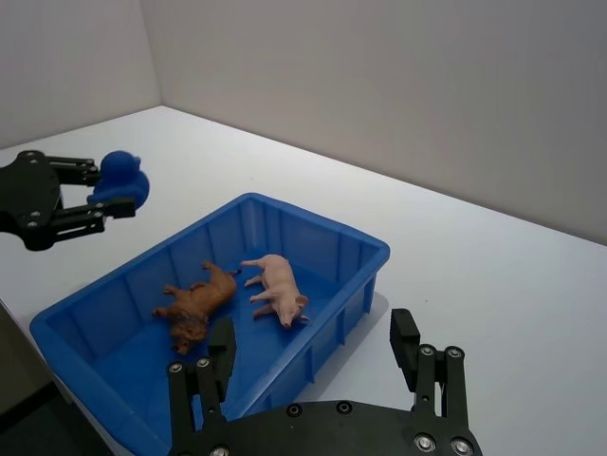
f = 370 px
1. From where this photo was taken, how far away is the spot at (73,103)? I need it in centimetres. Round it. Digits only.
76
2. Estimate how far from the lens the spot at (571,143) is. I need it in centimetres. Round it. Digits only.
42
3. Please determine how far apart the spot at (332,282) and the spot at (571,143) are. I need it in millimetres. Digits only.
318
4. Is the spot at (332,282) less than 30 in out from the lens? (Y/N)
Y
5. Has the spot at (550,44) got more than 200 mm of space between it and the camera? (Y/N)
Y
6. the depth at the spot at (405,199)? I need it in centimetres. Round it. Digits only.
54
